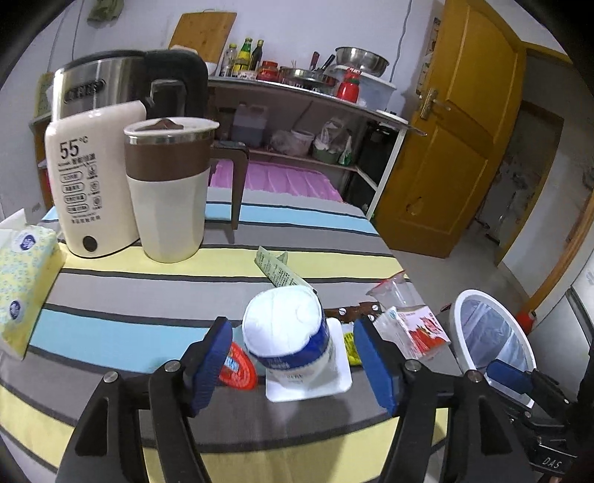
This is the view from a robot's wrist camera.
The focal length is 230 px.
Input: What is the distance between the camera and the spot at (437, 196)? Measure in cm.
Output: The depth is 111.9 cm.
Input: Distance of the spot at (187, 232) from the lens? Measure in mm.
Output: It's 205 mm away.
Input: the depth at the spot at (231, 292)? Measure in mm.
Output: It's roughly 210 mm from the lens.
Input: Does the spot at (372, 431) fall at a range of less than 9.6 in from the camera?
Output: yes
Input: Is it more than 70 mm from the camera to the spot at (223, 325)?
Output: yes
